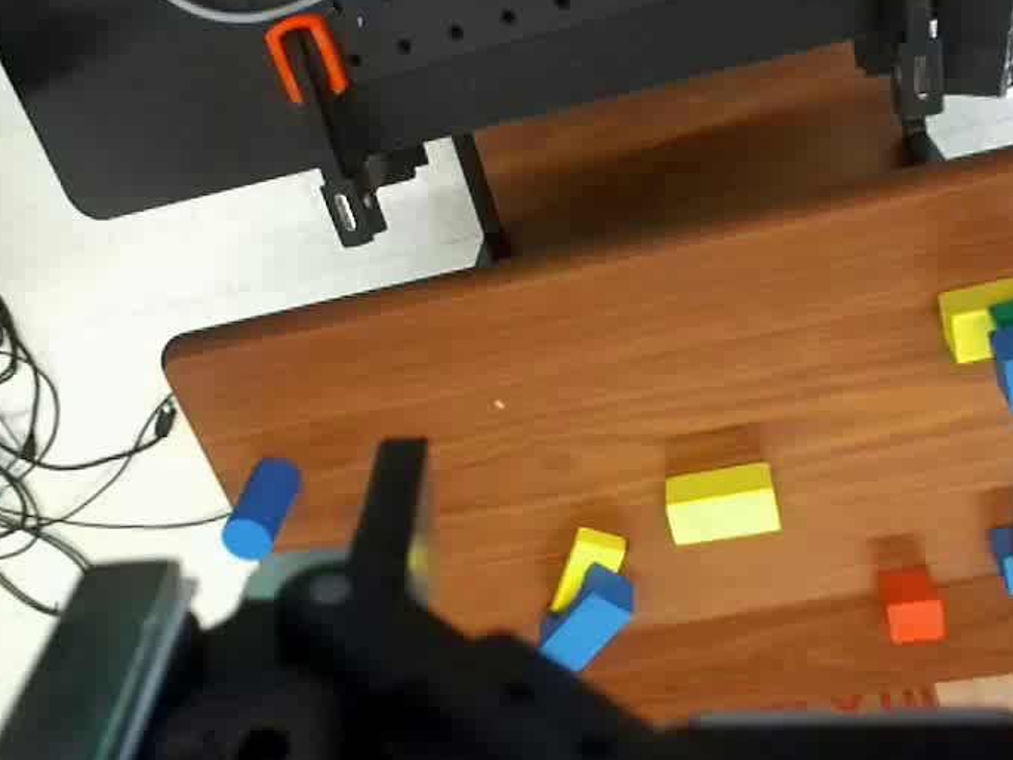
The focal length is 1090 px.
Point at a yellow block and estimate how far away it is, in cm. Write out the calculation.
Location: (720, 501)
Edges: (668, 513), (773, 495)
Size in the image = √((773 - 668)² + (513 - 495)²) = 107 px
True size ≈ 6.0 cm
Distance from the camera = focal length × true size / size in the image = 1090 × 6.0 / 107 = 61.1 cm
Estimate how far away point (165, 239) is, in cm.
138.6
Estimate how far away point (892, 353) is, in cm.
58.0
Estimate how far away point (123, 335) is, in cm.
145.8
